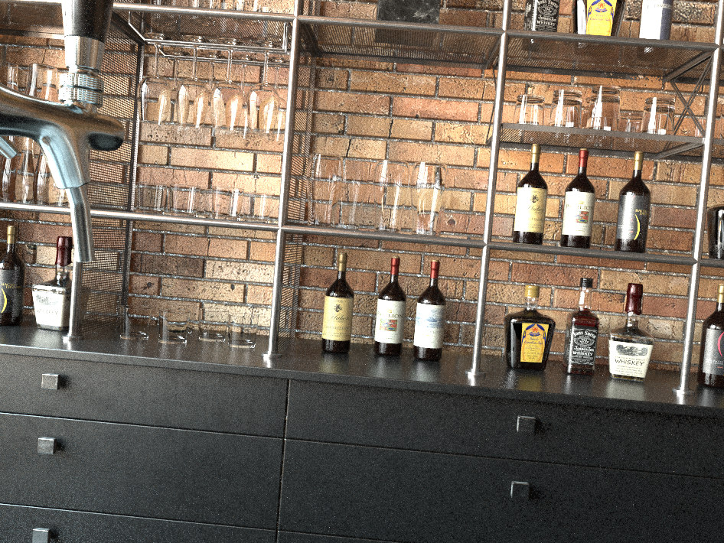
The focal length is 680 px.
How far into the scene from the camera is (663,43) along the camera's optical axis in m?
1.78

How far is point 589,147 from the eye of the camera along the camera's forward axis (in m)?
2.14

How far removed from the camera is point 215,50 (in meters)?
2.21

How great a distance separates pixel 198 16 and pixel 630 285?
1.46 m

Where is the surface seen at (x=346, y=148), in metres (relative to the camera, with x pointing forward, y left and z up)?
(2.21, 0.05, 0.40)

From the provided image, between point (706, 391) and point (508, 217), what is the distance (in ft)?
2.52

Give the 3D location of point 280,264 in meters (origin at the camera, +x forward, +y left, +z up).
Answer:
(1.87, 0.22, 0.02)

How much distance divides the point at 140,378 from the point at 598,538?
125 centimetres

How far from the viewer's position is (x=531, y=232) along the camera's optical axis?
1952 mm

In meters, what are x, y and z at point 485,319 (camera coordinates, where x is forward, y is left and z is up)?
(2.21, -0.40, -0.16)

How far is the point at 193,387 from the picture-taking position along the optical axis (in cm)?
178

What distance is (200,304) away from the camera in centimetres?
226

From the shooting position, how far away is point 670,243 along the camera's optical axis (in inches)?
85.0

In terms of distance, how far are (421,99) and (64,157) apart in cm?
192

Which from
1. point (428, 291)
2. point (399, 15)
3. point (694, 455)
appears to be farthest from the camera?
point (428, 291)

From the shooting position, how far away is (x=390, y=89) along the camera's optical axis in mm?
2184

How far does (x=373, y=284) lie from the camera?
2.23 m

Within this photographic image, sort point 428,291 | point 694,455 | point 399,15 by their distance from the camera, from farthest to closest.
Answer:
point 428,291 → point 399,15 → point 694,455

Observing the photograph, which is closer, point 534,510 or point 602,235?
point 534,510

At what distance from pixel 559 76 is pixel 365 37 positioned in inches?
25.0

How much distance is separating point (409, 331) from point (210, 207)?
75 centimetres

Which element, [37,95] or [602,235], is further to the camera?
[602,235]

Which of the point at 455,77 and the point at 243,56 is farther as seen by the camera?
the point at 455,77
